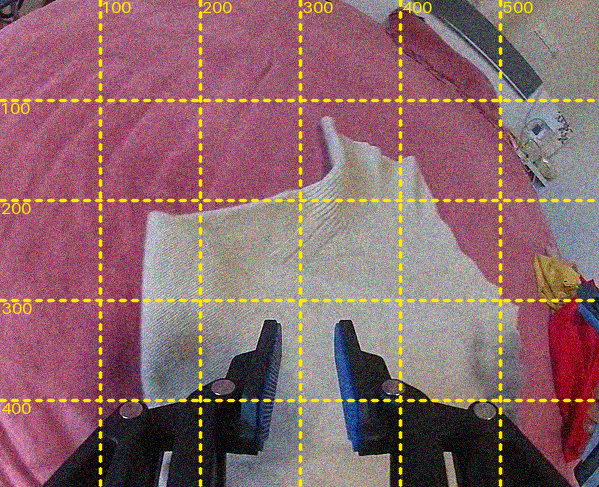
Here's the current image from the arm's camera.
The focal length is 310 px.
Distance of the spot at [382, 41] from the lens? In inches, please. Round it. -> 34 in.
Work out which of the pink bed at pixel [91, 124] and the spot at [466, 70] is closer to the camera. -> The pink bed at pixel [91, 124].
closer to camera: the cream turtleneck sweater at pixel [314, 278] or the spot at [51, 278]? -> The spot at [51, 278].
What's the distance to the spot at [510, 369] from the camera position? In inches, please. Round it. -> 12 in.
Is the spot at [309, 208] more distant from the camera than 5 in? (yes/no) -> Yes.
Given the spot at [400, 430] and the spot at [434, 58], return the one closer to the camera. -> The spot at [400, 430].
